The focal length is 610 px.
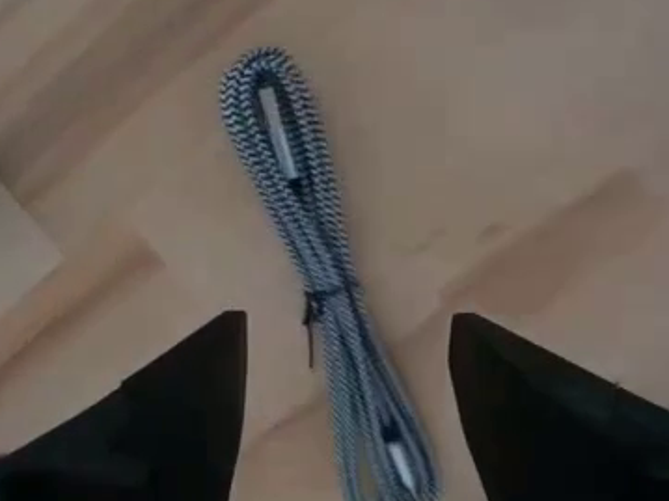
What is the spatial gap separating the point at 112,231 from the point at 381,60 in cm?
10.6

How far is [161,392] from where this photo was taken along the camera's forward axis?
72mm

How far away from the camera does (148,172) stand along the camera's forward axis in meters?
0.198

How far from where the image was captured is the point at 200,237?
20.4 centimetres

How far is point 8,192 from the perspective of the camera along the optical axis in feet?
0.656

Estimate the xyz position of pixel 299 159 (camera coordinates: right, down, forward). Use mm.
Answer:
(-11, -28, 188)

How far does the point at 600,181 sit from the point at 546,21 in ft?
0.177

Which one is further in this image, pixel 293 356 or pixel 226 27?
pixel 293 356

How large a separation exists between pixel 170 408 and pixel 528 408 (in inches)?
1.76

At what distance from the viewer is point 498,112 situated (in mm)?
193

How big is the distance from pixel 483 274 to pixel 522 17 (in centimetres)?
8.3

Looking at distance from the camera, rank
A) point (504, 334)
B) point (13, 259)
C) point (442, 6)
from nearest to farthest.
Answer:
1. point (504, 334)
2. point (442, 6)
3. point (13, 259)

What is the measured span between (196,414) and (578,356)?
177 mm

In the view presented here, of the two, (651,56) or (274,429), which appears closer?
(651,56)

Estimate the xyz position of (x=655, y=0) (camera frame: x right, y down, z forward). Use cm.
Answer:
(9.7, -7.6, 18.6)

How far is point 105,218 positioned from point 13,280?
0.042 metres

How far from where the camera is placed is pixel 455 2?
185 mm

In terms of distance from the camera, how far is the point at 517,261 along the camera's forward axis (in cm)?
20.6

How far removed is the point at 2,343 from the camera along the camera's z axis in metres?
0.214

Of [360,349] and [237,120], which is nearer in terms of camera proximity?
[237,120]

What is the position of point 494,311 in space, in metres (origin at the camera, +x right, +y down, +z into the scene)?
(0.055, 0.021, 0.210)

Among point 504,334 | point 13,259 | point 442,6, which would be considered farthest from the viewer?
point 13,259

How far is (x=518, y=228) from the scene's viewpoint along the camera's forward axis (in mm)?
203
